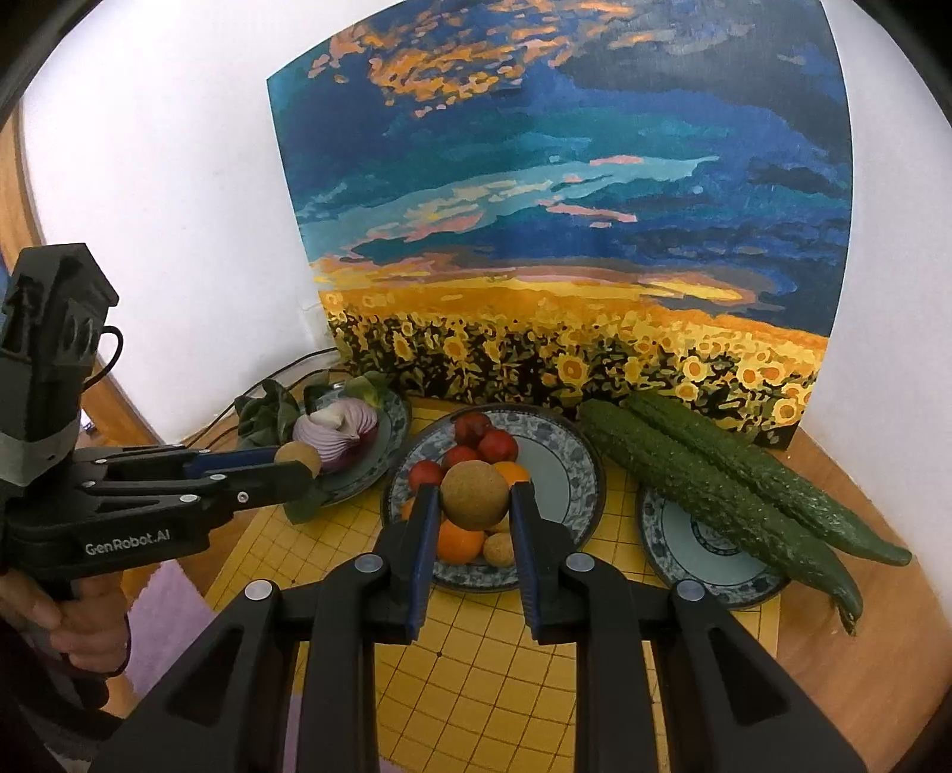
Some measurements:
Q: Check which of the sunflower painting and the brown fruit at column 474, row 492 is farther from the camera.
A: the sunflower painting
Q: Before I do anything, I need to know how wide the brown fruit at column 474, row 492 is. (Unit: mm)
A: about 21 mm
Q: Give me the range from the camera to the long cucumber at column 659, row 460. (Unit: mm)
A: about 221 mm
